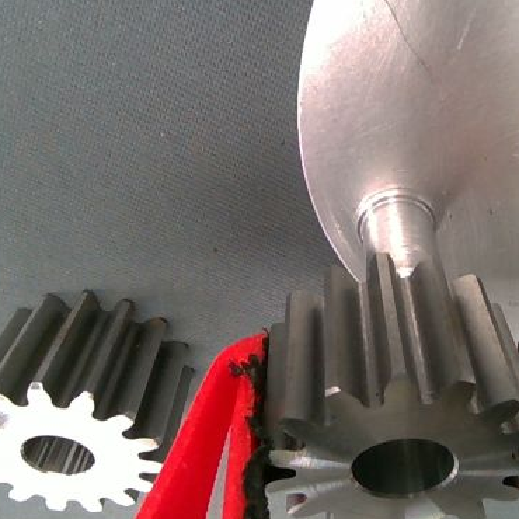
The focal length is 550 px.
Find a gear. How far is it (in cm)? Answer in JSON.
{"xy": [79, 376], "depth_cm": 12.4}
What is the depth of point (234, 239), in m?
0.129
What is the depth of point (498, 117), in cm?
10.5
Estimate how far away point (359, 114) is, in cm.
10.4
